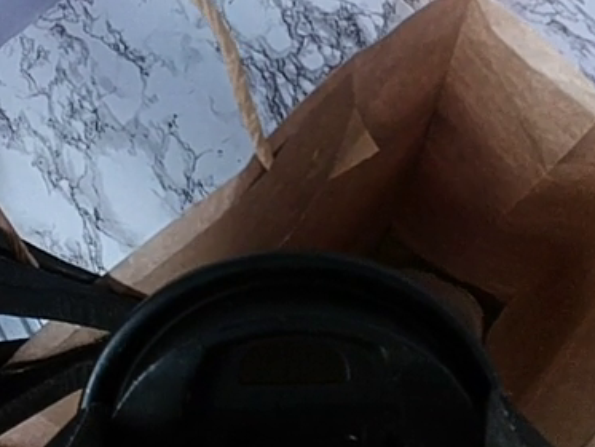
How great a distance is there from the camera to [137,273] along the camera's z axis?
15.3 centimetres

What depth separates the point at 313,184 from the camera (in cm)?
17.9

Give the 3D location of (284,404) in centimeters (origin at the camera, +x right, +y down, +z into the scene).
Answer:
(-0.2, 2.9, 8.7)

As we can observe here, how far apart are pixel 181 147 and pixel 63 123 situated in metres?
0.144

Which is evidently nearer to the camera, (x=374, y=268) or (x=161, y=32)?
(x=374, y=268)

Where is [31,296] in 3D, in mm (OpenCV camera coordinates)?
(-69, 20, 132)

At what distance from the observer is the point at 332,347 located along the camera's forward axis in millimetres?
88

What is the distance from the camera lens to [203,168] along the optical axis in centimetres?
50.5

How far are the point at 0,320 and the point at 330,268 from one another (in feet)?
1.631

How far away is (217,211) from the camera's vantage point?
0.153 metres

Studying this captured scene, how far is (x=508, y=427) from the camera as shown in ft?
0.251

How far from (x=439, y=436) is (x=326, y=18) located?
0.515m

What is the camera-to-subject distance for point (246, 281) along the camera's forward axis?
0.093 meters

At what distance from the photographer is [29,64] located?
573 millimetres

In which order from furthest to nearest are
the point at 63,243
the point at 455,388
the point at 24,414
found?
1. the point at 63,243
2. the point at 24,414
3. the point at 455,388

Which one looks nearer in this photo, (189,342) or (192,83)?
(189,342)

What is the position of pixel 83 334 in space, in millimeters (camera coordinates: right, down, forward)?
(-64, 35, 156)

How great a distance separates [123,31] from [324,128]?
1.587ft

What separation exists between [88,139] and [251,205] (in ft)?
1.411

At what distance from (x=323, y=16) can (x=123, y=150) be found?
0.803 ft

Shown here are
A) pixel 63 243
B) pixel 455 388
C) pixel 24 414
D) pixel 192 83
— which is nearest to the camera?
pixel 455 388

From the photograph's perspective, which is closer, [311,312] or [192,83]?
[311,312]

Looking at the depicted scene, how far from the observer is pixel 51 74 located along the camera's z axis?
563 millimetres
